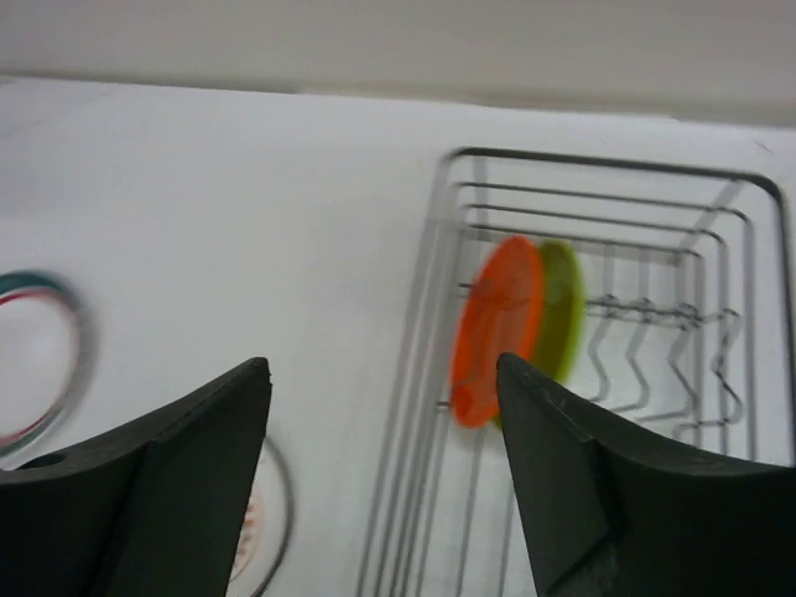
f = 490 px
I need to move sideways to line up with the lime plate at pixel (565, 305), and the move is 10.9 cm to the right.
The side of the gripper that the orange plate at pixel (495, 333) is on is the right.
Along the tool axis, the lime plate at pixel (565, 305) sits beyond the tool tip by 11.5 cm.
